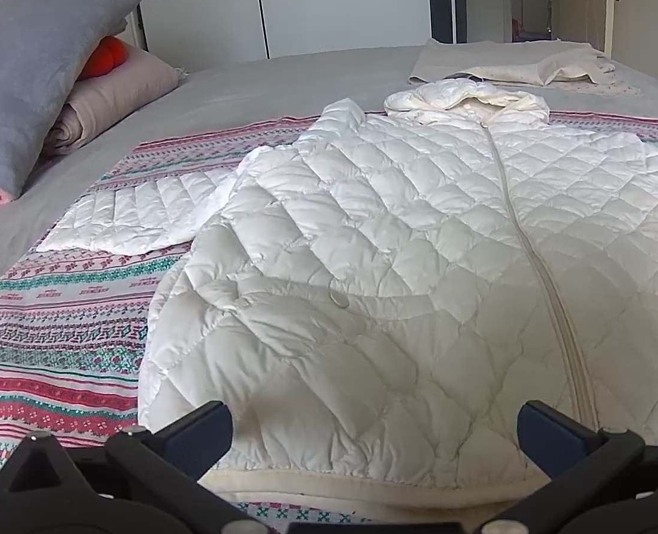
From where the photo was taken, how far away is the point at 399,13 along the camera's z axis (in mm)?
1955

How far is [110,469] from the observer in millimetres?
81

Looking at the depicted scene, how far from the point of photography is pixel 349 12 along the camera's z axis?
1982 millimetres

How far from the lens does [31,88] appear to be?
75.6 cm

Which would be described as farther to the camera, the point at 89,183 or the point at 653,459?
the point at 89,183

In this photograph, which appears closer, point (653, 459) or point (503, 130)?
point (653, 459)

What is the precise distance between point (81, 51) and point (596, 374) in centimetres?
117.0

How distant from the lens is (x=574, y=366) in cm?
19.0

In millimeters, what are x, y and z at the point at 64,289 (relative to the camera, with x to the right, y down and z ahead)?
(-282, 19, 408)

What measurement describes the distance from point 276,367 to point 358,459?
1.96 inches

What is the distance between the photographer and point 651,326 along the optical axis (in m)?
0.222

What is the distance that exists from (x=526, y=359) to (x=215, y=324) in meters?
0.153

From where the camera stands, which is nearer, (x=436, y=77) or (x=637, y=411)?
(x=637, y=411)

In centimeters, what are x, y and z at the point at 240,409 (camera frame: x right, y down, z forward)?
(-3.6, 5.6, 16.5)

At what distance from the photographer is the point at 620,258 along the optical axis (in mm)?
275

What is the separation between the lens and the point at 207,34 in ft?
6.987

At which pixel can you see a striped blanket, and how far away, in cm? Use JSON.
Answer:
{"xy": [44, 349], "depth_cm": 33.2}

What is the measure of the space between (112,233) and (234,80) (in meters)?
0.936

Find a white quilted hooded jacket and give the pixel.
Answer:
(442,267)
